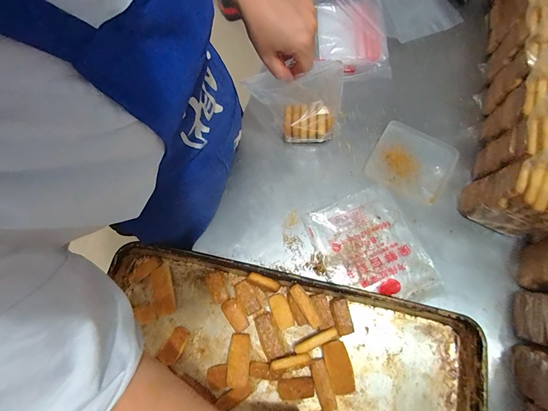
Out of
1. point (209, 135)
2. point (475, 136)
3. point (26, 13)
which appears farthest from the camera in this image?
point (475, 136)

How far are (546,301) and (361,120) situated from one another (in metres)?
0.422

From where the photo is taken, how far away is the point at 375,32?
0.615 metres

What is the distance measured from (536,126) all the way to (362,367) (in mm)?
462

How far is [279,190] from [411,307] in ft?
0.982

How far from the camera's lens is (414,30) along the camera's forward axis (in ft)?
2.088

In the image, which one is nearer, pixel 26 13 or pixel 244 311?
pixel 26 13

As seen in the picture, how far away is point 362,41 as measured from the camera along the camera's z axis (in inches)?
24.11

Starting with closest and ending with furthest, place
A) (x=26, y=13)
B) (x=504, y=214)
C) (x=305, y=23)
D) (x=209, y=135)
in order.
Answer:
(x=26, y=13) → (x=305, y=23) → (x=209, y=135) → (x=504, y=214)

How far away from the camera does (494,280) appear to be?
49.5 cm

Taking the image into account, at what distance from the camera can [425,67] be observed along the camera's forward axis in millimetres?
615

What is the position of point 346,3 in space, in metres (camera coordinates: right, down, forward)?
(0.166, -0.462, 0.655)

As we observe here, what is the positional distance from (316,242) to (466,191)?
0.290 metres

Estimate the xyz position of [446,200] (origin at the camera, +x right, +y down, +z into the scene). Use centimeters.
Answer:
(32.3, -0.9, 53.5)

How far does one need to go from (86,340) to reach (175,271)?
0.283 m

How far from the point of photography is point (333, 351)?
17.93 inches

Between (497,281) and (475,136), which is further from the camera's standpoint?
(475,136)

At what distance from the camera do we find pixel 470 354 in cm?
43.5

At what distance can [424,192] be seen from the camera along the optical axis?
541 millimetres

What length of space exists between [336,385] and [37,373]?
0.384 meters

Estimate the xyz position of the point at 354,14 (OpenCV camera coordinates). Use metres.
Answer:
(0.178, -0.425, 0.637)

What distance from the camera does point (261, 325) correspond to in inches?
18.46

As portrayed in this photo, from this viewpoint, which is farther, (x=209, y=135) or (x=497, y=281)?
(x=497, y=281)
